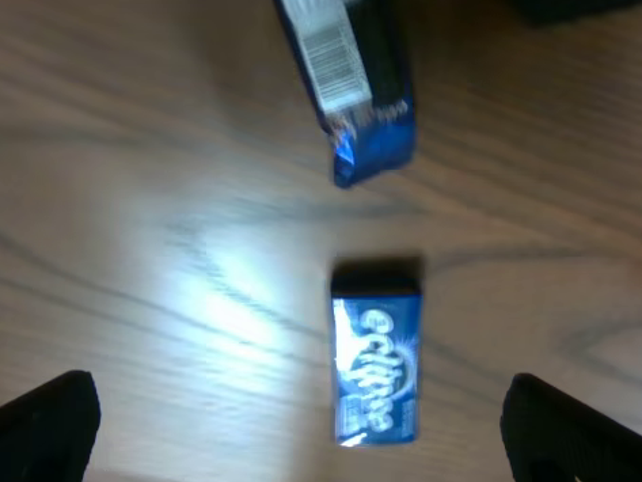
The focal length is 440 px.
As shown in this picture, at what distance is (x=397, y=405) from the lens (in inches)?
7.72

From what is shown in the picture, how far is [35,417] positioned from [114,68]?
0.14 m

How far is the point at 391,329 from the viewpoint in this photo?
0.605ft

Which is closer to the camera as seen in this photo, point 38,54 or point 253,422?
point 38,54

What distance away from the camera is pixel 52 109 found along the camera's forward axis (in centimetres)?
16.7

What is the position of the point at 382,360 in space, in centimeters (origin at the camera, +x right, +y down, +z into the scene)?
(2.6, 5.1, 18.9)

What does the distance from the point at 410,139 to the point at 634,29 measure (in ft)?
0.30

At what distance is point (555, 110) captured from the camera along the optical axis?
17.5cm

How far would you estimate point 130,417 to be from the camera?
0.22 meters

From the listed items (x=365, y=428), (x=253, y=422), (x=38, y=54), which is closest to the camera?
(x=38, y=54)

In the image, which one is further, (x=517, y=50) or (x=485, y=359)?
(x=485, y=359)

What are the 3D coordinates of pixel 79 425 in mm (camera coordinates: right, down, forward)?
(-49, 38, 86)

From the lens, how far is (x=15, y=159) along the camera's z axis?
0.17m

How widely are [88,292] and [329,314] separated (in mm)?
110

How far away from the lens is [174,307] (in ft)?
0.65

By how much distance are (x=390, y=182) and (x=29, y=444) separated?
148 mm

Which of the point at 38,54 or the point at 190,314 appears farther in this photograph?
the point at 190,314

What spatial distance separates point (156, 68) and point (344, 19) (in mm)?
74

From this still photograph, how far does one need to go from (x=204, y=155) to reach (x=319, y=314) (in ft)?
0.29

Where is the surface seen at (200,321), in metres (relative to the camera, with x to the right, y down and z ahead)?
(-0.056, 0.037, 0.202)

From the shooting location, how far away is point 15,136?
0.17 m

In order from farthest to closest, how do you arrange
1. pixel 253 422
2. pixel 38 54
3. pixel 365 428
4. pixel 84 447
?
1. pixel 253 422
2. pixel 365 428
3. pixel 38 54
4. pixel 84 447

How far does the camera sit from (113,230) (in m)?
0.18
